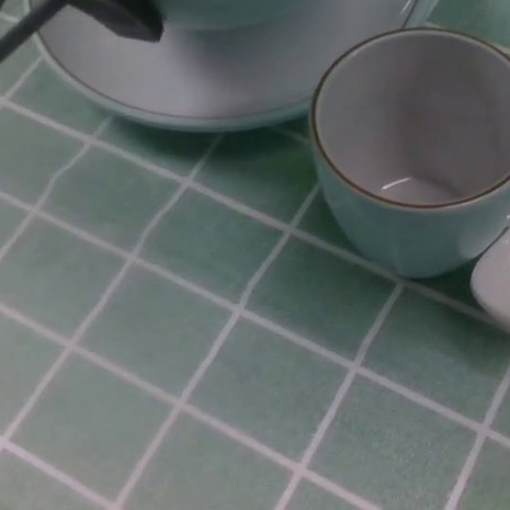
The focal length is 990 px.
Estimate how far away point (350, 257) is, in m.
0.374
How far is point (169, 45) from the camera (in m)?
0.426
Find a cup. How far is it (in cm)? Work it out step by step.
Position in the image: (425, 108)
Opposite edges: (375, 37), (483, 252)
Apparent size = sqrt((483 - 375)**2 + (252 - 37)**2) = 241 px
True size ~ 8.2 cm
Depth = focal length * true size / apparent size = 990 * 8.2 / 241 = 33.7 cm
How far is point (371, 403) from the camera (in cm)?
34.1
